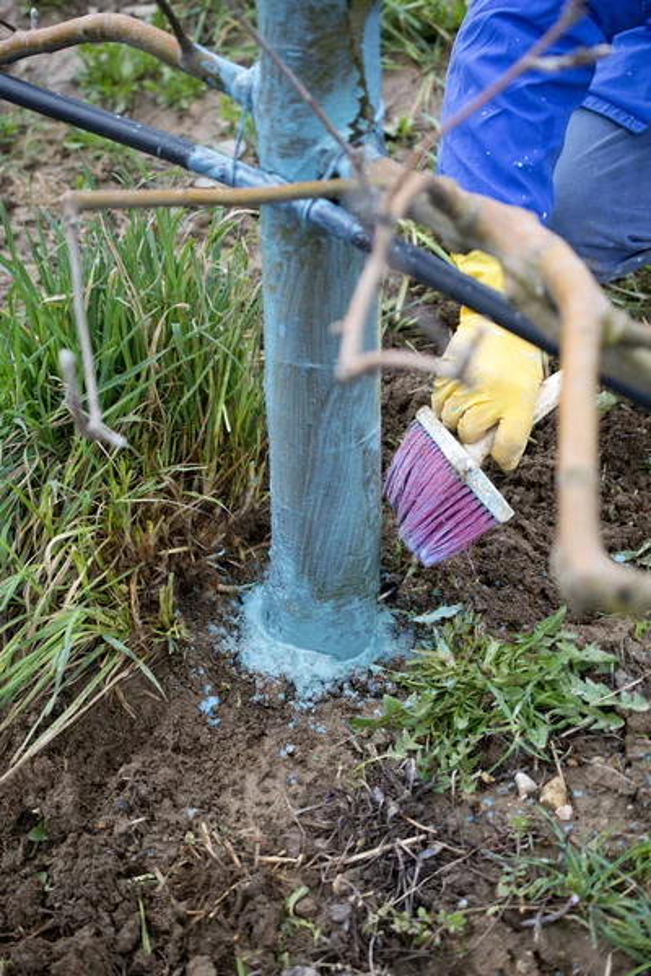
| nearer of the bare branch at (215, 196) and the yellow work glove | bare branch |
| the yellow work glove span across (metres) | 0.09 |
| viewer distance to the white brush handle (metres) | 1.43 |
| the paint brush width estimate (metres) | 0.10 |
